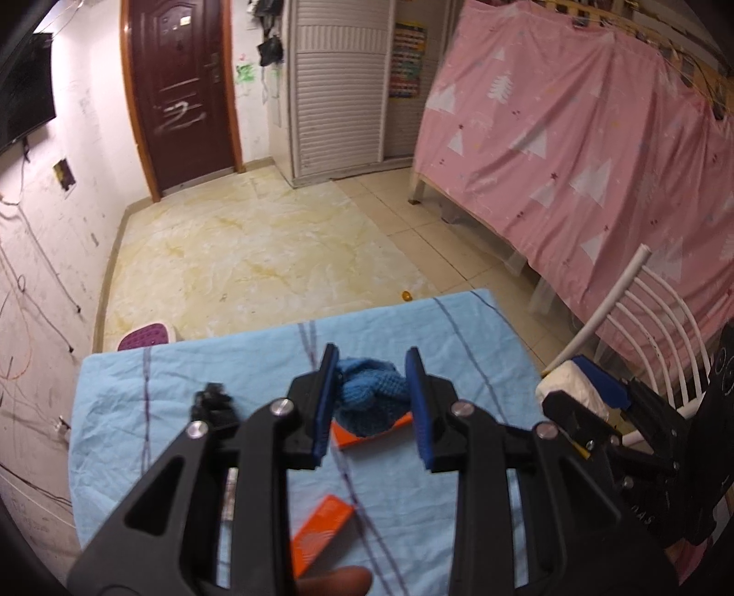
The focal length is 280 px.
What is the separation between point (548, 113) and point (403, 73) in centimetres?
131.4

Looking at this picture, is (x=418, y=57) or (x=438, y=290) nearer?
(x=438, y=290)

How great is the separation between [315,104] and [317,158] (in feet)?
1.407

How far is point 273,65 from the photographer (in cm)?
139.0

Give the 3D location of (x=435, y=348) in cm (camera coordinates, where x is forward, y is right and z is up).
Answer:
(30.3, 7.0, -6.4)

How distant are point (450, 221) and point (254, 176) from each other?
1.633 metres

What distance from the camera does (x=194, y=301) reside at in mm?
1232

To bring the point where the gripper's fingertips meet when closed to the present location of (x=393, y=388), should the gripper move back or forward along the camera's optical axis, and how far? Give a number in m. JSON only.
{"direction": "back", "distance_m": 0.031}

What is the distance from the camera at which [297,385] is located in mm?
91

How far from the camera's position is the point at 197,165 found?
1934 millimetres

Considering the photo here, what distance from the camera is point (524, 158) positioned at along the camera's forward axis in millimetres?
1123

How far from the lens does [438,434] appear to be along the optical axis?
0.232ft

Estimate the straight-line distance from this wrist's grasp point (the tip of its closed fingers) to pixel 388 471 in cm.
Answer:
15.1

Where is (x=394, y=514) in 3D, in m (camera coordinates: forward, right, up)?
(0.184, 0.020, -0.191)

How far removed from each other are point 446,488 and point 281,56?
2027 mm

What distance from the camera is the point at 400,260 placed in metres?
1.530

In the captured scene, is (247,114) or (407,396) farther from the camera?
(247,114)

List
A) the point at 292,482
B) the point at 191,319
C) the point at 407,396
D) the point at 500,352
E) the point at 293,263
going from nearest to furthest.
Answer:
1. the point at 407,396
2. the point at 292,482
3. the point at 500,352
4. the point at 191,319
5. the point at 293,263

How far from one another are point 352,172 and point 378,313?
2.064 meters

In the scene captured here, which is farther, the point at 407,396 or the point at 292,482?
the point at 292,482

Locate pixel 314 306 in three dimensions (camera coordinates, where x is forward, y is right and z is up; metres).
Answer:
(1.284, -0.261, -0.074)

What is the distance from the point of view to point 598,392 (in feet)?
0.456

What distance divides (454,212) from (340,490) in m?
1.824

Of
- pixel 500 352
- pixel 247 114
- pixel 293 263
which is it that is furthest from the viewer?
pixel 247 114

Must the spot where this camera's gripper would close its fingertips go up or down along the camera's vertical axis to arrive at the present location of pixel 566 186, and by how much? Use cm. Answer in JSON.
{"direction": "up", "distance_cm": 50.5}

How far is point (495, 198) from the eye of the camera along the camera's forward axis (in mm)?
1324

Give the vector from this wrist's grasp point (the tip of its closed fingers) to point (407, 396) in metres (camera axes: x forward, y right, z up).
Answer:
(-0.029, 0.014, -0.005)
